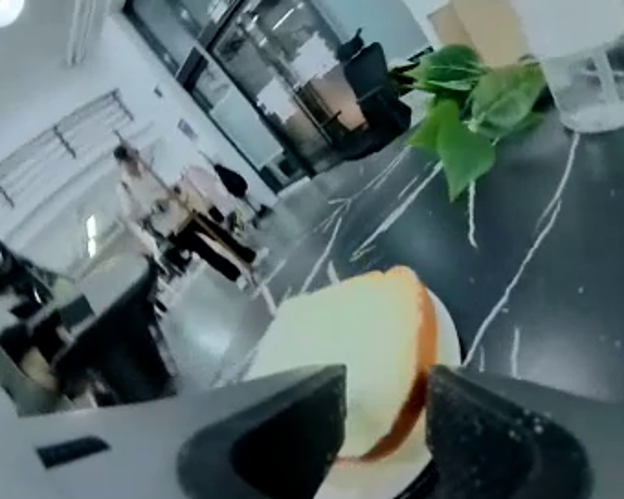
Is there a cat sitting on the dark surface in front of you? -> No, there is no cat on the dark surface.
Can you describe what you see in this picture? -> Two dark gripper fingers are at a slice of bread on a white plate, on a dark surface with white veins that also holds green leaves and a clear container, with a person and a glass-walled area in the blurry, tilted room behind.
From this vantage point, how far off is the point at [571, 2] (centimetres)? Number only. -> 8.7
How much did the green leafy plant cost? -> I can't tell from the photo how much the plant cost.
